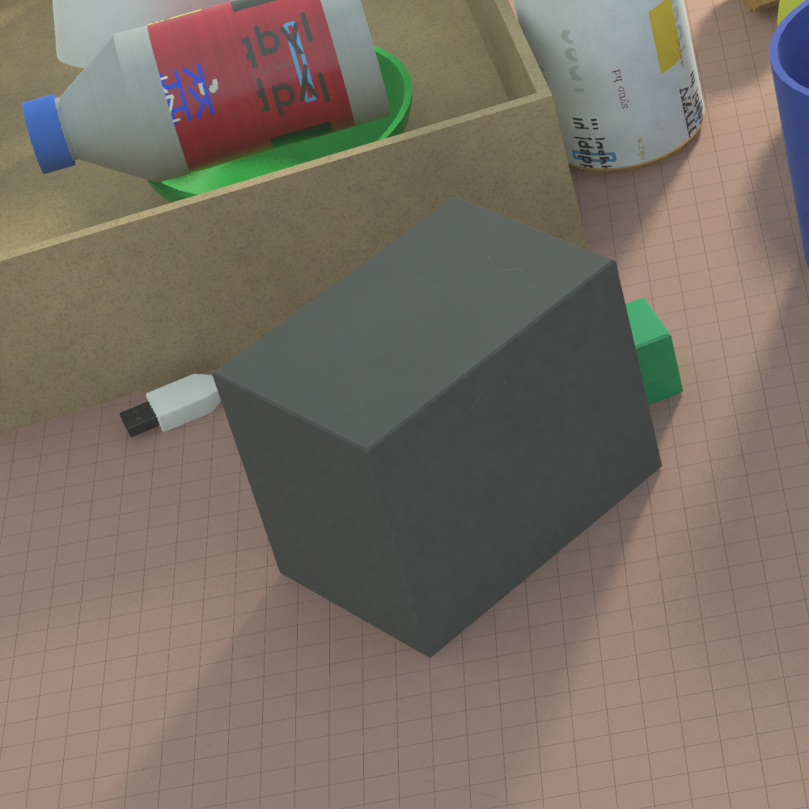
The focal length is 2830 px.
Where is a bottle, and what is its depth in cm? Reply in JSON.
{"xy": [213, 89], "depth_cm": 111.0}
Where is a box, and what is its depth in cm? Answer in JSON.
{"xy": [442, 421], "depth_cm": 90.6}
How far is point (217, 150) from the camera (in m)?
1.125
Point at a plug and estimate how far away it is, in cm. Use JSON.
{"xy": [173, 404], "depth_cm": 107.4}
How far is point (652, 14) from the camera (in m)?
1.103
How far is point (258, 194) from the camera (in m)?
1.060
